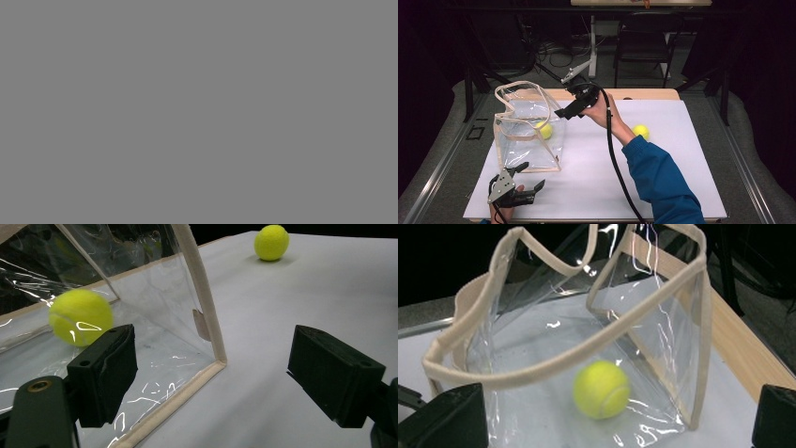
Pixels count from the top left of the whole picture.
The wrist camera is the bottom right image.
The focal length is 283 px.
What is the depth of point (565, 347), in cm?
41.6
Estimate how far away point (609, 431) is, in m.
0.35
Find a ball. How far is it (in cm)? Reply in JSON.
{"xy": [600, 390], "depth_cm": 33.2}
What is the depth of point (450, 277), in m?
1.26
